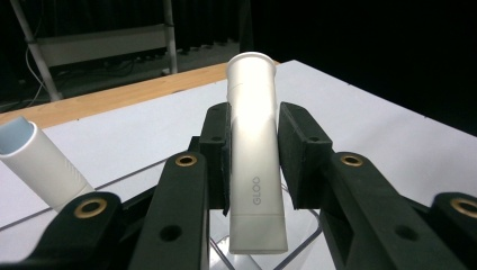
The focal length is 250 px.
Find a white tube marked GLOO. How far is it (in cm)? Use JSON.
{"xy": [255, 152], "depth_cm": 9.5}
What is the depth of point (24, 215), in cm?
19.3
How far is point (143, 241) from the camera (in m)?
0.05
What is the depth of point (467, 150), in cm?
29.8
